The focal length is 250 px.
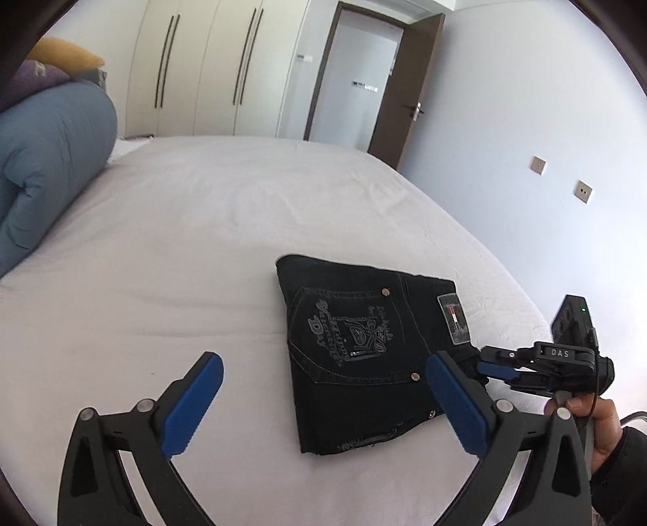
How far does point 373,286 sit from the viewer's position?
0.360m

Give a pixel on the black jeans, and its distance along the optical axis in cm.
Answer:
[364,344], 28.5 cm

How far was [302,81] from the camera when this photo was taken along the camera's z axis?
6.995 ft

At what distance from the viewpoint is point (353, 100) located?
276.7cm

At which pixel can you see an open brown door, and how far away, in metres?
(404, 101), 1.953 metres

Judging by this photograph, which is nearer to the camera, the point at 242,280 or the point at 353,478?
the point at 353,478

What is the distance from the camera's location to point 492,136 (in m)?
1.201

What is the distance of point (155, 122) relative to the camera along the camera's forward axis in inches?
68.11

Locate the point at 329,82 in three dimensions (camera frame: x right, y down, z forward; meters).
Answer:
(0.069, -2.613, 2.528)

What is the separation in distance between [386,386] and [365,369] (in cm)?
3.1

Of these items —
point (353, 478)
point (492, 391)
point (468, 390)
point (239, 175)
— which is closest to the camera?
point (468, 390)

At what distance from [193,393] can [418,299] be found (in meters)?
0.342

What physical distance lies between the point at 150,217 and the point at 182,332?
0.344 metres

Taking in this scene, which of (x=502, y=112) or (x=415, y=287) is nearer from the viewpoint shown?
(x=415, y=287)

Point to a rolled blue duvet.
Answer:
[45, 162]

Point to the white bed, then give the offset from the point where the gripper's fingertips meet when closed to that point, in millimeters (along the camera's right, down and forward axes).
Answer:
(182, 243), offset (-259, -101, 267)

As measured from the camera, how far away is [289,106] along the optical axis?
2.299 metres

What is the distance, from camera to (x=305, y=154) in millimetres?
1107

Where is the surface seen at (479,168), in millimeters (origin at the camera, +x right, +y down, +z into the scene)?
(1106, -787, 1375)

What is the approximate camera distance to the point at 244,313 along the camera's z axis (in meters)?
0.317

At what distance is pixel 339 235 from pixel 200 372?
0.464 m
